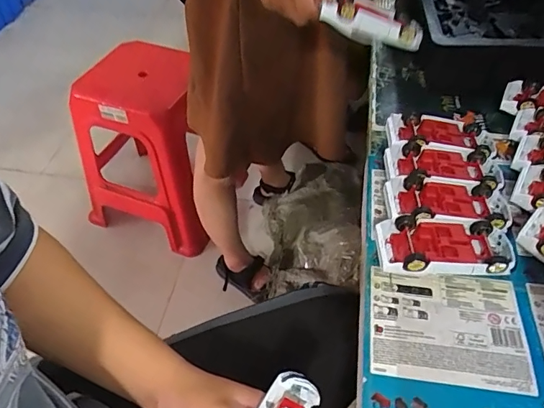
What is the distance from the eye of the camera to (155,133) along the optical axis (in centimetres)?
103.3

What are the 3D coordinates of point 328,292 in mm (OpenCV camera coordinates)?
(77, 121, 606)

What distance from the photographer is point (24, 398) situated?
12.10 inches

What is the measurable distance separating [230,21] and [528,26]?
50.1 cm

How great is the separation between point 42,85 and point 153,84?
3.937ft

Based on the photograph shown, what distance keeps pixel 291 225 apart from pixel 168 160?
37.1 centimetres

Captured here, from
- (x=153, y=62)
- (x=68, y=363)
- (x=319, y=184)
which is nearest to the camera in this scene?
(x=68, y=363)

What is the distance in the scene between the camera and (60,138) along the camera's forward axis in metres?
1.982

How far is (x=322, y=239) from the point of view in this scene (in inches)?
45.48

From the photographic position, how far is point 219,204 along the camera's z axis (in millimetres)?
1028

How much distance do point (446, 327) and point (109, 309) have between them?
1.006ft

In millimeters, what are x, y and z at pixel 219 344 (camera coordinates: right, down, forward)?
(-63, 169, 536)

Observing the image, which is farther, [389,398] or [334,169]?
[334,169]

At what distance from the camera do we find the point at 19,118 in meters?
1.956

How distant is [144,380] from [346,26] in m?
0.428

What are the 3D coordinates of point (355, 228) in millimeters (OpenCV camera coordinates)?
(207, 62, 1109)

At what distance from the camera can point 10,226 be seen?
389mm

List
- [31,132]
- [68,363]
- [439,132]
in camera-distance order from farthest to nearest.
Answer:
[31,132] → [439,132] → [68,363]

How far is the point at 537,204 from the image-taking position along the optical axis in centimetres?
45.3

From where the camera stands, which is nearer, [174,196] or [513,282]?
[513,282]

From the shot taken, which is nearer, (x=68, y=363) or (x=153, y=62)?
(x=68, y=363)

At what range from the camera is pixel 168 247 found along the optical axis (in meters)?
1.334

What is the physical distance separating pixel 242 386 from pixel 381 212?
234 millimetres
